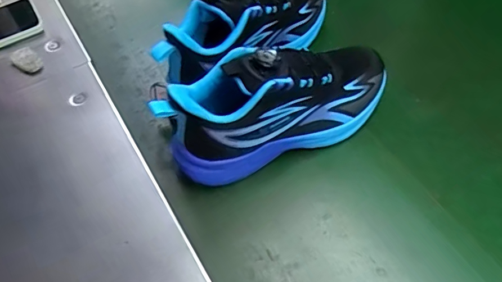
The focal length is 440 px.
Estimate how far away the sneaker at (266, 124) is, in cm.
45.9
